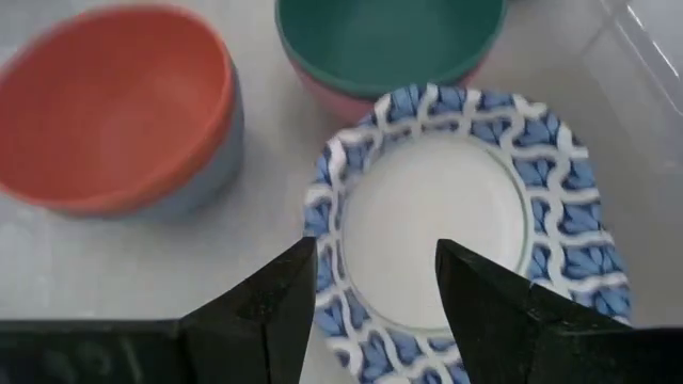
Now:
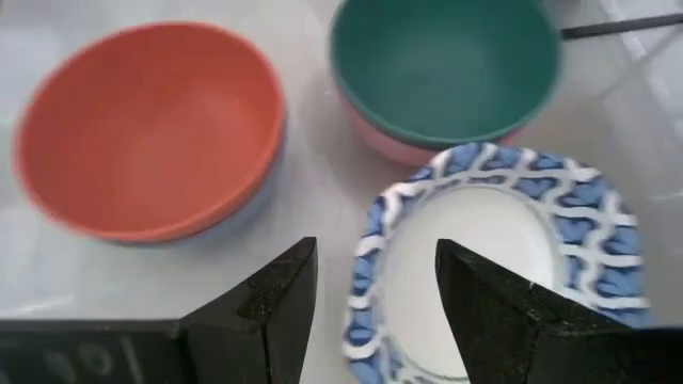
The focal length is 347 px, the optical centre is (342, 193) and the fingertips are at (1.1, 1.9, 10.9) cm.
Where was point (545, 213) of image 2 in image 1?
[506, 159]
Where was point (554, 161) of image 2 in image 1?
[500, 97]
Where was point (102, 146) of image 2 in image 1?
[67, 130]
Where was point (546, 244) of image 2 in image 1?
[512, 190]
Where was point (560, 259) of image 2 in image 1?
[526, 204]
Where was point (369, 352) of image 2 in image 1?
[327, 301]
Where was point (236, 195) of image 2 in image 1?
[187, 155]
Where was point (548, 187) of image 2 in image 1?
[501, 128]
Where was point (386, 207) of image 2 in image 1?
[331, 156]
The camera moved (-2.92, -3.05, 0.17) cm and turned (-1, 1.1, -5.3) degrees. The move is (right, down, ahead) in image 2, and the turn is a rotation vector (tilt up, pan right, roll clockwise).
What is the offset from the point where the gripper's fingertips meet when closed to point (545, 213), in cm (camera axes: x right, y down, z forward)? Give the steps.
Match in image 1: (506, 159)
Lens distortion: small
Without the rotation = (506, 159) rotated by (1, -1.1, 5.3) degrees = (501, 168)
Shift in y = 168 - 213 = -45 px
Pixels from centre = 168 - 193 = -25 px
Depth = (focal length * move down - pixels from centre * move ahead) / shift = (347 * (-3.05) - (-25) * 0.17) / (-45) = (-1058.35 - (-4.25)) / (-45) = -1054.1 / (-45) = 23.4 cm
Right of the camera ≈ 13.9 cm
Down from the camera ≈ 1.4 cm
From the fingertips = (right, down, depth) - fingertips = (13.9, 1.4, 23.4) - (1.1, 1.9, 10.9) = (12.8, -0.5, 12.5) cm
Would closing now pinch that exact spot? no
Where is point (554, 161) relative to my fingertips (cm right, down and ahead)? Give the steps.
Match in image 1: (500, 97)
Lens distortion: small
Without the rotation = (500, 97) rotated by (1, -1.1, 5.3) degrees = (501, 106)
Shift in y = 106 - 161 = -55 px
Pixels from centre = 106 - 193 = -87 px
Depth = (focal length * move down - pixels from centre * move ahead) / shift = (347 * (-3.05) - (-87) * 0.17) / (-55) = (-1058.35 - (-14.79)) / (-55) = -1043.56 / (-55) = 19.0 cm
Right of the camera = (x - centre x) * depth / focal length = (554 - 342) * 19.0 / 347 = 11.6 cm
Down from the camera = (y - centre y) * depth / focal length = (161 - 193) * 19.0 / 347 = -1.8 cm
From the fingertips = (right, down, depth) - fingertips = (11.6, -1.8, 19.0) - (1.1, 1.9, 10.9) = (10.5, -3.7, 8.1) cm
Would closing now pinch that exact spot? no
